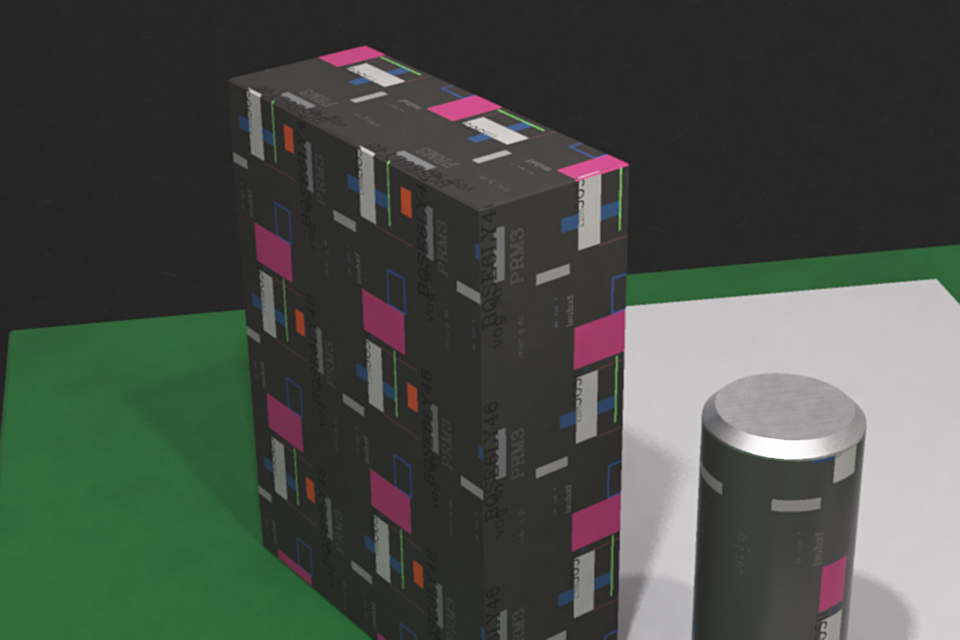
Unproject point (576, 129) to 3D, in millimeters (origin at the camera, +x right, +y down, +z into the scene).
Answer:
(164, -325, 3232)

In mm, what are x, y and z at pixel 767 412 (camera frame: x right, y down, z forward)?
(93, 30, 612)

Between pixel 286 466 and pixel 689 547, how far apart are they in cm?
17.0

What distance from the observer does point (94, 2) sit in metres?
3.916

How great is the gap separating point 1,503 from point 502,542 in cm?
27.7

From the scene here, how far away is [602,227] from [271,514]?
0.225 metres

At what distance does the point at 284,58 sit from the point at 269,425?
2898 millimetres

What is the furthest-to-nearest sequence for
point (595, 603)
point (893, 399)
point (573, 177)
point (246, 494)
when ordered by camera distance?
point (893, 399) > point (246, 494) > point (595, 603) > point (573, 177)

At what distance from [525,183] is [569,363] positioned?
0.068 meters

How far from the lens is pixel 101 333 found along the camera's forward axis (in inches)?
38.00

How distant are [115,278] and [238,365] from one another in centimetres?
183.8

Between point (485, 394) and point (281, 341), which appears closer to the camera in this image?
point (485, 394)

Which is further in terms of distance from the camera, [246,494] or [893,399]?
[893,399]

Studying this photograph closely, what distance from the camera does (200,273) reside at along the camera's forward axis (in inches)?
107.68

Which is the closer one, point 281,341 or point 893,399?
point 281,341

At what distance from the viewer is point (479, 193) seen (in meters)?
0.596

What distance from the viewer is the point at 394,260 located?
0.635 metres

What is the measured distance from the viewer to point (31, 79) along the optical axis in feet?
11.465

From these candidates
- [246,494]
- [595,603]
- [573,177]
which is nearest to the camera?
[573,177]

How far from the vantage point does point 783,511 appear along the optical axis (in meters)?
0.603

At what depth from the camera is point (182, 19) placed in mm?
3806

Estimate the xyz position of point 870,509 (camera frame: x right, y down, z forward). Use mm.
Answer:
(166, 81, 807)

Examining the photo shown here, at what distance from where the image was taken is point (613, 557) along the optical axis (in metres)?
0.684
